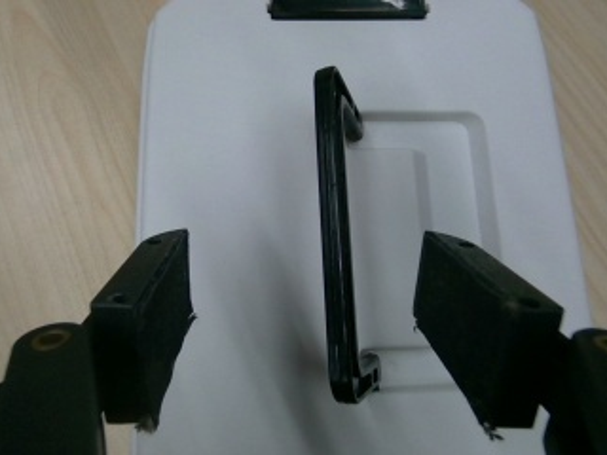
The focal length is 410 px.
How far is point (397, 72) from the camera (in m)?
0.182
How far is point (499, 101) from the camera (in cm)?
18.0
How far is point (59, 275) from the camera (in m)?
0.185
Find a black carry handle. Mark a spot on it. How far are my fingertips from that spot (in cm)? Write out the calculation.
Where the fingertips would meet: at (295, 251), depth ~ 11.2 cm
Black carry handle: at (353, 372), depth ~ 12.0 cm
Ahead = object depth - fingertip depth = 12.0 - 11.2 = 0.8 cm
Right of the fingertips ~ 1.8 cm
Down from the fingertips ~ 3.6 cm
Total distance = sqrt(ahead**2 + right**2 + down**2) = sqrt(0.8**2 + 1.8**2 + 3.6**2) = 4.1 cm
